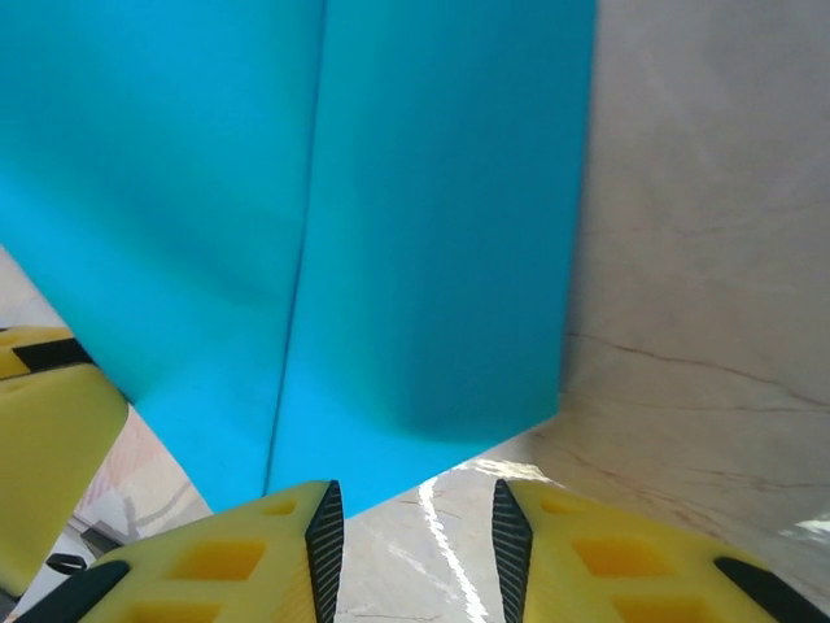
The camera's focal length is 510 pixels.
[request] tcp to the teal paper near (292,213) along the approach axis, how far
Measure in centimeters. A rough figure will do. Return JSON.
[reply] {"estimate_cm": 2}
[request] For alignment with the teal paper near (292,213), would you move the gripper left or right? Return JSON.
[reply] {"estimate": "left"}
